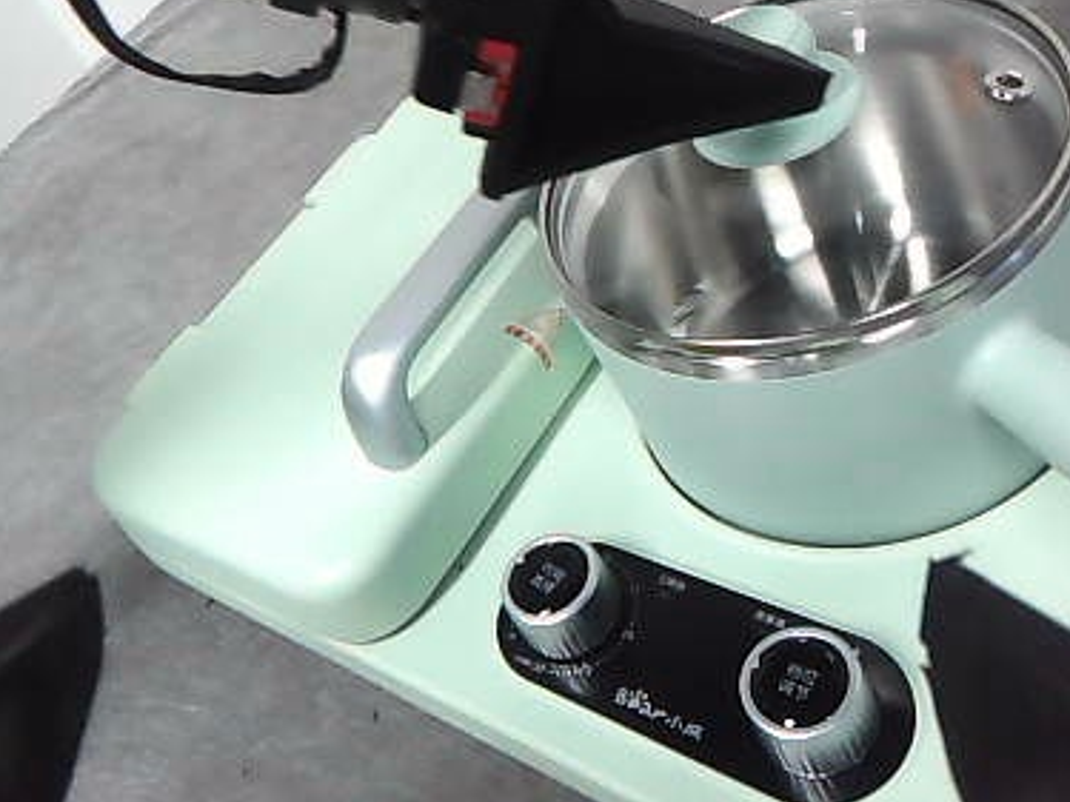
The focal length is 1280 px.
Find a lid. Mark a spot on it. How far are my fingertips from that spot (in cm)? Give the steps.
Where the fingertips would meet: at (521, 607), depth ≈ 12.3 cm
Lid: at (643, 275), depth ≈ 41.3 cm
Forward = object depth - fingertip depth = 41.3 - 12.3 = 29.0 cm
Right of the fingertips ≈ 4.2 cm
Down from the fingertips ≈ -3.7 cm
Total distance = √(forward² + right² + down²) = √(29.0² + 4.2² + (-3.7)²) = 29.5 cm
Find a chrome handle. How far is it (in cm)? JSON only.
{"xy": [378, 375], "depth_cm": 42.2}
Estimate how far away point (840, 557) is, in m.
0.383
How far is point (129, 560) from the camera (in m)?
0.589
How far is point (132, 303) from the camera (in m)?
0.740
